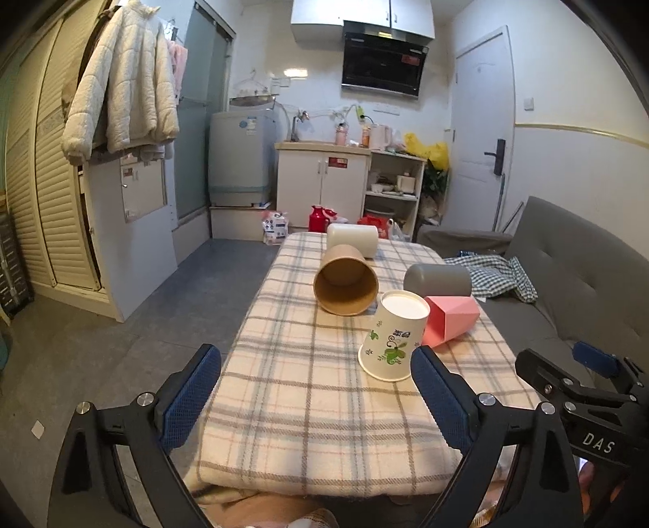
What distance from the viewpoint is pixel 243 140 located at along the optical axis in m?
1.64

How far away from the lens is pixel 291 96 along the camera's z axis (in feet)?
6.14

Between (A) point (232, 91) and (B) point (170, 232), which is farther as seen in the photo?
(A) point (232, 91)

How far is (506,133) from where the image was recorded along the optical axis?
1036 millimetres

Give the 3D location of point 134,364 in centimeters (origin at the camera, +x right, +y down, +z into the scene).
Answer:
(-72.1, 34.5, 76.0)

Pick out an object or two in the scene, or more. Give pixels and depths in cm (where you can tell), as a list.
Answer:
- brown paper cup (346, 284): 41.7 cm
- table (284, 392): 22.7 cm
- cream cup (353, 240)
- pink faceted cup (450, 319): 26.6 cm
- grey cup (438, 280): 34.3 cm
- plaid tablecloth (316, 390): 23.3 cm

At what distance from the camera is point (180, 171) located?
4.673 feet

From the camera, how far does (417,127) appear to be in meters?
1.91

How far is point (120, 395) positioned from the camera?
619mm

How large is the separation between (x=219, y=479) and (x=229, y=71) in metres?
2.77

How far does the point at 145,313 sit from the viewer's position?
1052mm

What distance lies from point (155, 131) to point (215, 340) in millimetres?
950

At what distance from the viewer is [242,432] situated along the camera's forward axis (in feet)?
0.60

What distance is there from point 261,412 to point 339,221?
5.742 ft

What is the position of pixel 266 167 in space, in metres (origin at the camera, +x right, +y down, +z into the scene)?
(-0.385, -0.879, 1.824)

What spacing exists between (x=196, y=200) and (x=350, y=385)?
192.0cm

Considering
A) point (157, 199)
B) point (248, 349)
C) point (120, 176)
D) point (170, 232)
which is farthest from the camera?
point (170, 232)

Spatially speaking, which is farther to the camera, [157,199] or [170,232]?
[170,232]
